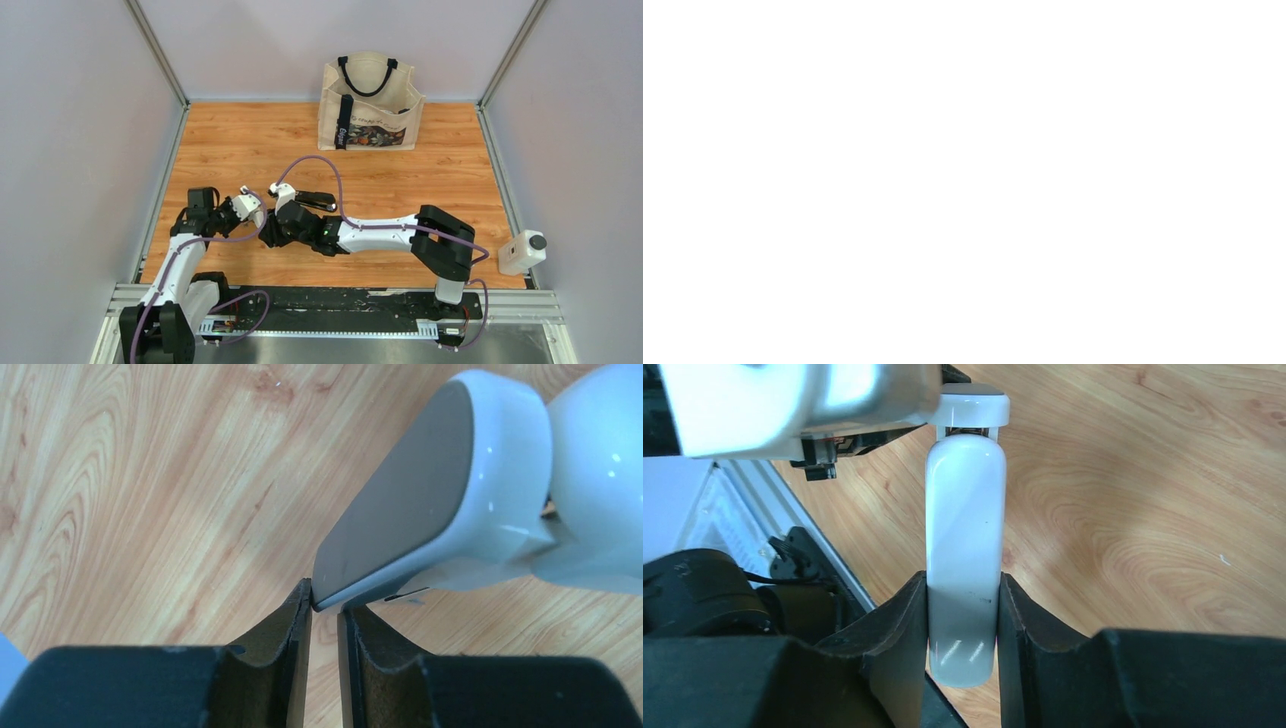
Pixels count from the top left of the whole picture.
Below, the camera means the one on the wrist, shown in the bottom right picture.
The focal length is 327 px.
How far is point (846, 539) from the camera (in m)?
0.319
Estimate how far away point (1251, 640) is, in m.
0.033
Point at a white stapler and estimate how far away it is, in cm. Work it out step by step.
Pixel: (964, 517)
Edges: (927, 532), (1002, 537)
Size in the image = sqrt((1002 - 927)^2 + (537 - 532)^2) = 75 px
True size: about 2.7 cm
Depth = focal length * true size / size in the image = 327 * 2.7 / 75 = 11.8 cm
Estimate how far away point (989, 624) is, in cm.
12.4
